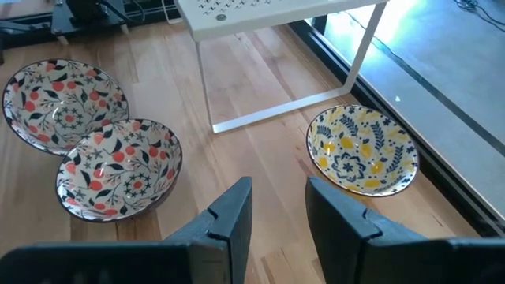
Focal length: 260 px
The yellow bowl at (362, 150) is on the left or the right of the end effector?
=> right
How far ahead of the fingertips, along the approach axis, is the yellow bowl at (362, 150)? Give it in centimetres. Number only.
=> 20.3
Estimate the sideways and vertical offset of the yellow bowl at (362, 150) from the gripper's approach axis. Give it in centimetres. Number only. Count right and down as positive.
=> (12.1, 6.7)
